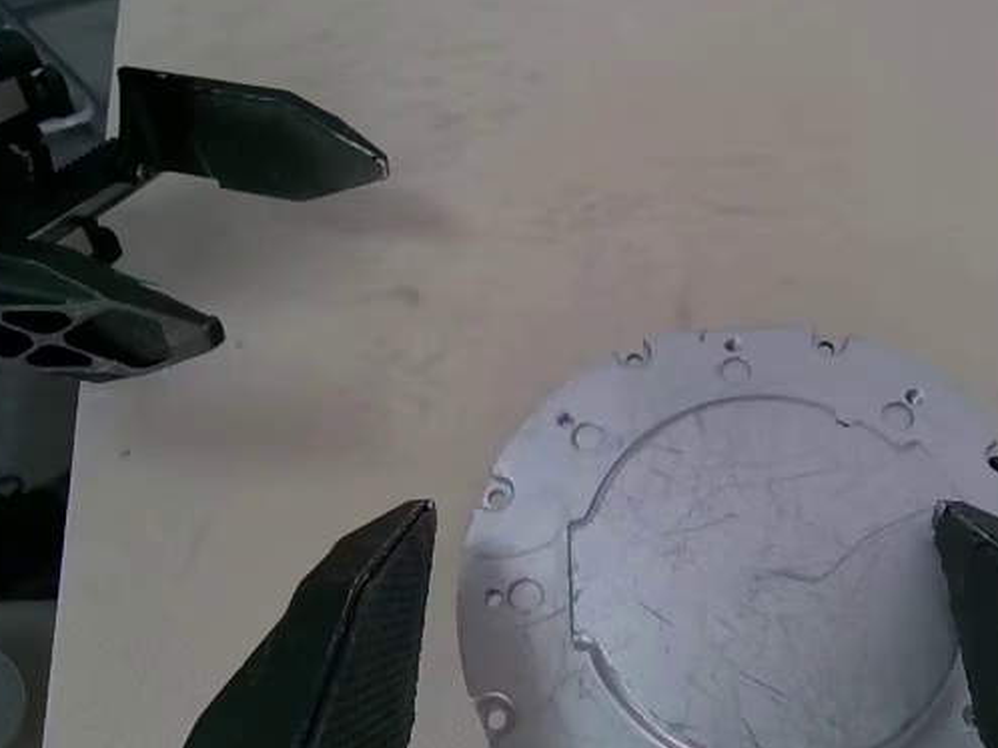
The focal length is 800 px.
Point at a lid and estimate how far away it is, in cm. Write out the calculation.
Location: (742, 622)
Edges: (457, 611), (948, 611)
Apparent span = 948 - 457 = 491 px
Real span ~ 6.2 cm
Distance = focal length * real span / apparent span = 800 * 6.2 / 491 = 10.1 cm
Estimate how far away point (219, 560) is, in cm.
16.7
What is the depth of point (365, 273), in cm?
21.3
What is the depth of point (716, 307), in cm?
19.3
